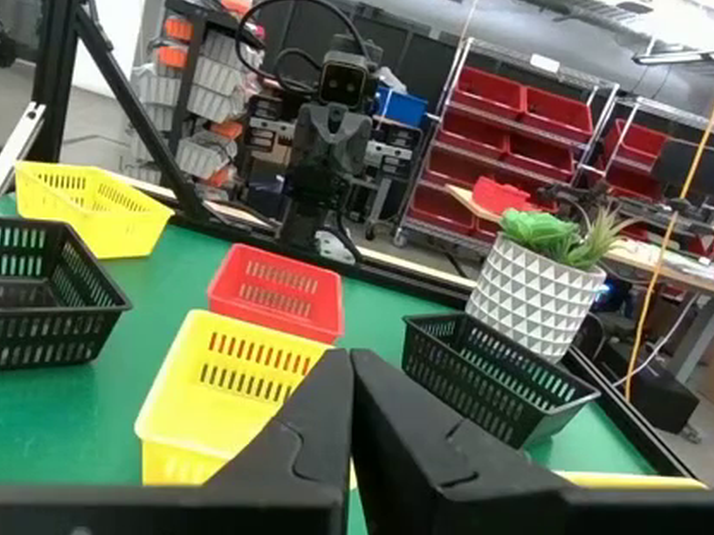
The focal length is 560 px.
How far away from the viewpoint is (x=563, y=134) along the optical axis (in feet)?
12.69

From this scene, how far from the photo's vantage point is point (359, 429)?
0.09 metres

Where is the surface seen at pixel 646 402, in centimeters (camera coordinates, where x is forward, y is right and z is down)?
(269.3, 131.2, 62.0)

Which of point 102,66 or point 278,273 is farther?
point 102,66

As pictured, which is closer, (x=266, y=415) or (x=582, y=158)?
(x=266, y=415)

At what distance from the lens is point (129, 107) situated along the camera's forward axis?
2.181 ft

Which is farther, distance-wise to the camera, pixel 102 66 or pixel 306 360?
pixel 102 66

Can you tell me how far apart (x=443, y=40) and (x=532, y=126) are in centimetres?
84.9

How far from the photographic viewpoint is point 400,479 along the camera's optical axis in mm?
71

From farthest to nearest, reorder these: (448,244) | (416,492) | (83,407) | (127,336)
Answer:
(448,244) → (127,336) → (83,407) → (416,492)

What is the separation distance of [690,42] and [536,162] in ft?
4.72

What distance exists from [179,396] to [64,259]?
6.71 inches

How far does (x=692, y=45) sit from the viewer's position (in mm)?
4169

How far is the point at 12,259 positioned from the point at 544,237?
536mm

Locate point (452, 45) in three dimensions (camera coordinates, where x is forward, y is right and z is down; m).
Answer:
(3.928, 0.639, -1.521)

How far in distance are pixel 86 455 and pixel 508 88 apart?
4.00 m

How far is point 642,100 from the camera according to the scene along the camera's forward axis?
403.4 cm

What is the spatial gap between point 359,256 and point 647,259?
2.14 metres

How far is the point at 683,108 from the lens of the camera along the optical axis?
14.137ft

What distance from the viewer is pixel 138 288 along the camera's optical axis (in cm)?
49.7

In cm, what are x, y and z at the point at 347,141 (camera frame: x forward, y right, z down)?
(55.1, -1.1, -12.3)

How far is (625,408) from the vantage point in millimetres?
586

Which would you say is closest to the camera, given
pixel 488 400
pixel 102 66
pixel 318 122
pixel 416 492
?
pixel 416 492
